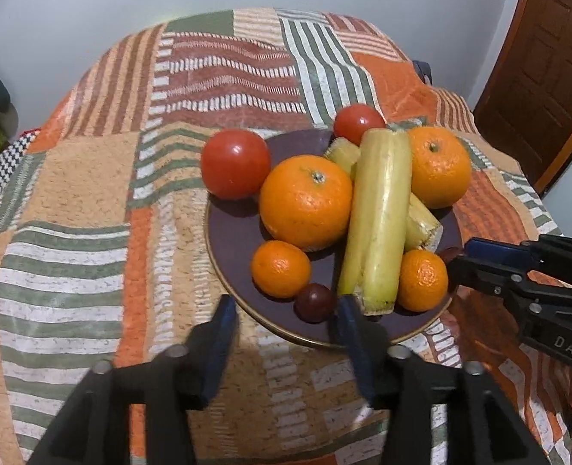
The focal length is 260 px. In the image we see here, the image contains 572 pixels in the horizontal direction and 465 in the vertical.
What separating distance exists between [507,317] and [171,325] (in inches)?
9.27

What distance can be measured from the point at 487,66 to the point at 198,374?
2.364 metres

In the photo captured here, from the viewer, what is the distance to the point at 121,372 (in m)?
0.065

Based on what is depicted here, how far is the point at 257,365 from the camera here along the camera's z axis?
0.423 ft

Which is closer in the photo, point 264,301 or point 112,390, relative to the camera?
point 112,390

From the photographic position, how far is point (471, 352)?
128mm

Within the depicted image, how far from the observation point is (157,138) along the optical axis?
0.230 meters

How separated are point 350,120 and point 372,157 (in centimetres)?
7.7

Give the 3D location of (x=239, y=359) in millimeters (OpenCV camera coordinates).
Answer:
(-25, 69, 130)

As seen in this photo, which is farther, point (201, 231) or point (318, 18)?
point (318, 18)

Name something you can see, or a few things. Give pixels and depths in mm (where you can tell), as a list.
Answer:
- dark purple plate [237, 236]: 170 mm
- wooden door [546, 64]

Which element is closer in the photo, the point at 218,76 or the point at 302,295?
the point at 302,295

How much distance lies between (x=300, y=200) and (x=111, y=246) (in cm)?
15.0

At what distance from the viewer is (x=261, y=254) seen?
0.143 meters

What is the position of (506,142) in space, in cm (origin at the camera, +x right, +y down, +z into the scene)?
(163.3, -67.3, 136.1)

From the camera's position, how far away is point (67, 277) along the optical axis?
0.146 meters

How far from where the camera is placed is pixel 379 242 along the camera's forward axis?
129 millimetres

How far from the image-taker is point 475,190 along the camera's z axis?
0.227 meters
